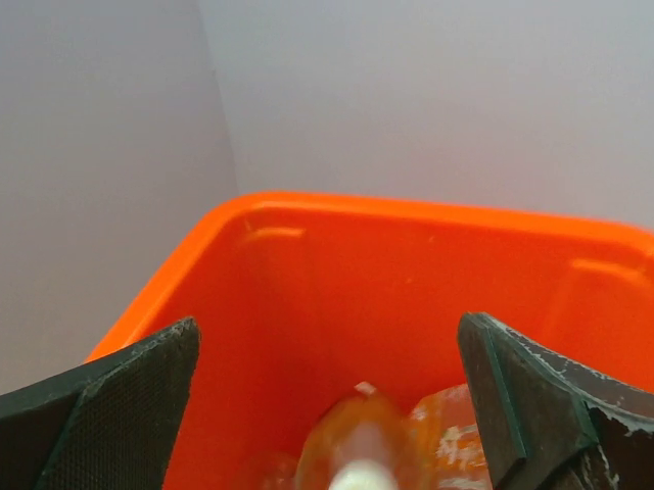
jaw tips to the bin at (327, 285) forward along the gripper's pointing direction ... 11.9 centimeters
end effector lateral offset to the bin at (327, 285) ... left 1.7 centimeters
